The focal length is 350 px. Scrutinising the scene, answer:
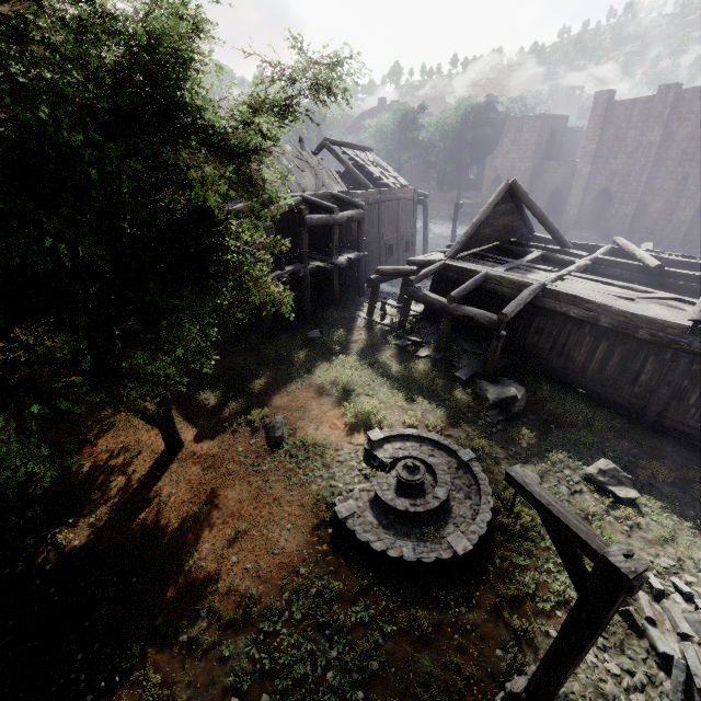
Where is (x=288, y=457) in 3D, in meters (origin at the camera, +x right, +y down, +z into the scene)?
(-1.86, 3.21, 10.55)

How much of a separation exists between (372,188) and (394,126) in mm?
34010

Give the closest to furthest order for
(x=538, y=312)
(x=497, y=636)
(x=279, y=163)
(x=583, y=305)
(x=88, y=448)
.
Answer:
(x=497, y=636), (x=88, y=448), (x=583, y=305), (x=538, y=312), (x=279, y=163)

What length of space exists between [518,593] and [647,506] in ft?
15.9

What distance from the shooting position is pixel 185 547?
825 centimetres

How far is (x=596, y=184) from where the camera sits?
116 ft

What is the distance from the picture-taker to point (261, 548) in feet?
27.0

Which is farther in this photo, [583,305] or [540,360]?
[540,360]

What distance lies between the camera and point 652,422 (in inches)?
466

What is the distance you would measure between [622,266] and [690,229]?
2308 cm

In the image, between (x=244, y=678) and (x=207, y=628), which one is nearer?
(x=244, y=678)

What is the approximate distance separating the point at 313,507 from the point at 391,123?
55174mm

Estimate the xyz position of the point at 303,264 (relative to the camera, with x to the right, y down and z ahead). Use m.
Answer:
(-2.26, -4.17, 17.00)

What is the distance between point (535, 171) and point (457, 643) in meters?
46.3

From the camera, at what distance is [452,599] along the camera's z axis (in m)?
7.40

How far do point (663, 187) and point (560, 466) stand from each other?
35.1 meters

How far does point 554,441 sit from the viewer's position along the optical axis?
36.9 ft

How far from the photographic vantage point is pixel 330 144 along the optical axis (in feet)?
81.4

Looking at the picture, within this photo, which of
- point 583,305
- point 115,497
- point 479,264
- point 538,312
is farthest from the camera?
point 479,264

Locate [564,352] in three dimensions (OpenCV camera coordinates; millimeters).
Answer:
(8214, 63, 13445)

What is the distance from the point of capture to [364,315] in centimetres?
1853

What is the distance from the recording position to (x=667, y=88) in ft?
94.8

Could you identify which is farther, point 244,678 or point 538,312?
point 538,312
